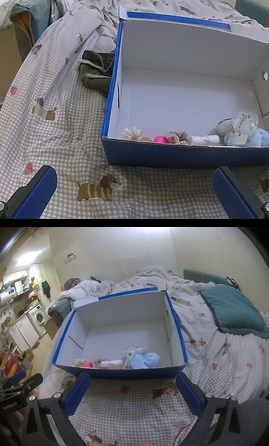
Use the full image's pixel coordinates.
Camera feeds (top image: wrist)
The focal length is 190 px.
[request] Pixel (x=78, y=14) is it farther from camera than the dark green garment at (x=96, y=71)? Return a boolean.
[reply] true
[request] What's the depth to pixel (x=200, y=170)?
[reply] 290 mm
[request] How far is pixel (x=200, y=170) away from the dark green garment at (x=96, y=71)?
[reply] 323 mm
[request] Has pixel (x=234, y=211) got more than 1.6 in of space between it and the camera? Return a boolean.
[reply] true
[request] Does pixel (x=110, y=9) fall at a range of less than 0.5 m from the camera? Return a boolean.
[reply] false
